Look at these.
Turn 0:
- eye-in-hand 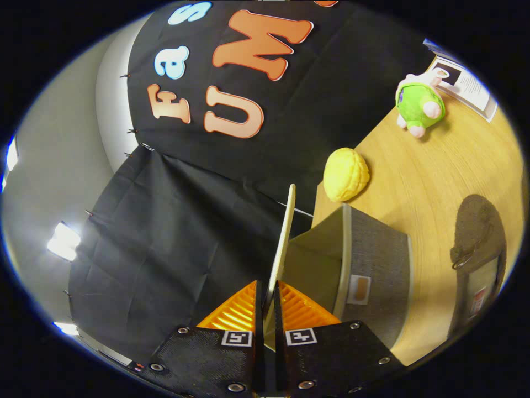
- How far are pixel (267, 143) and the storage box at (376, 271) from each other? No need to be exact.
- Somewhere around 78 centimetres.
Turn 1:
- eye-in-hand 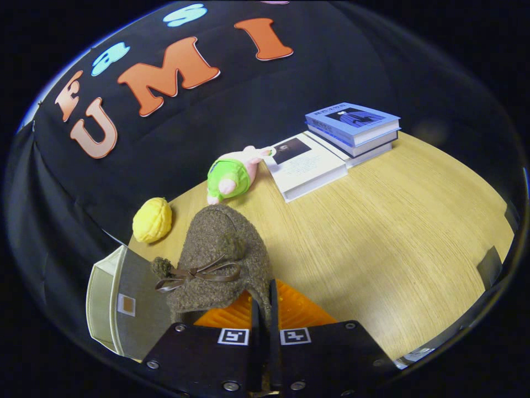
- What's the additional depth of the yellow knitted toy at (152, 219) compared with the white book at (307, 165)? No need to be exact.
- 7 centimetres more distance.
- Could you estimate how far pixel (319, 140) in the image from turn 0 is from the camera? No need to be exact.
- It's about 72 centimetres away.
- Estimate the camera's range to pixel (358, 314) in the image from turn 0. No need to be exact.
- That's 14 centimetres.
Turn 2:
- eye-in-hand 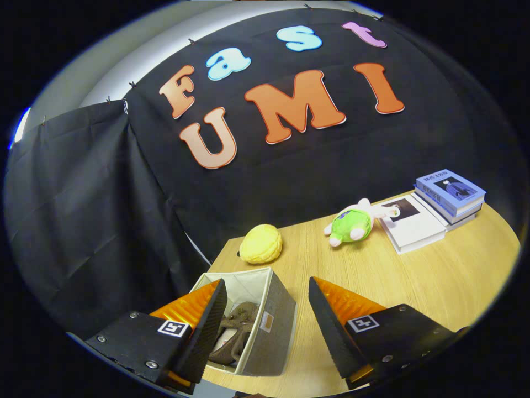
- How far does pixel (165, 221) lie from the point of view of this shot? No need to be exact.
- I'd say 89 centimetres.
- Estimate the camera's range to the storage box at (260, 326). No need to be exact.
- Somewhere near 20 centimetres.
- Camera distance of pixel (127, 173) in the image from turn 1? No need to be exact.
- Roughly 65 centimetres from the viewpoint.
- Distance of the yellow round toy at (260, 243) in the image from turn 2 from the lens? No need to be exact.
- Around 57 centimetres.
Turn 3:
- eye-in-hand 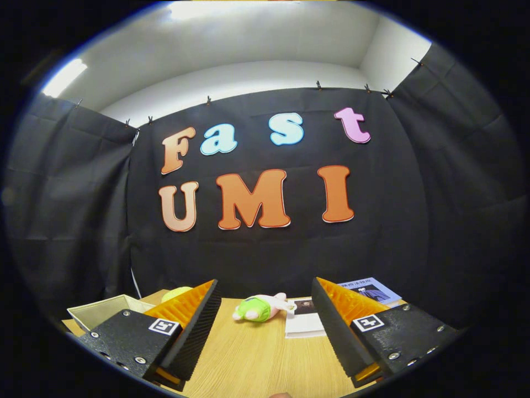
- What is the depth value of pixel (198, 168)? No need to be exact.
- About 96 centimetres from the camera.
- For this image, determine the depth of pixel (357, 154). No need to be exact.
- 81 centimetres or so.
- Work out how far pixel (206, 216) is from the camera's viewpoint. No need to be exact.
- The depth is 89 centimetres.
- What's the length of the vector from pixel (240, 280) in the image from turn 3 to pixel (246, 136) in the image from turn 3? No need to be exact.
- 86 centimetres
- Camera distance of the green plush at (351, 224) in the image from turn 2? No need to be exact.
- 44 centimetres.
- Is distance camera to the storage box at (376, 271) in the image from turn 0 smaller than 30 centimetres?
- yes
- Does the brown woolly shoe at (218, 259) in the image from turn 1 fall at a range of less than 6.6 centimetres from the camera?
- no
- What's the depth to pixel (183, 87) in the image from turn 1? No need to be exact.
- 49 centimetres, roughly.
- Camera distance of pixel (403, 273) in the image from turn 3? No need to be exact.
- It's 64 centimetres away.
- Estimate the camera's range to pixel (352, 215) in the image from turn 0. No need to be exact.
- About 21 centimetres.
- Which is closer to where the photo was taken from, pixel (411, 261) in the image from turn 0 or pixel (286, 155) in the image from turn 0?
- That's pixel (411, 261) in the image from turn 0.
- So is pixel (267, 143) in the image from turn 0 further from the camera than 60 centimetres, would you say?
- yes
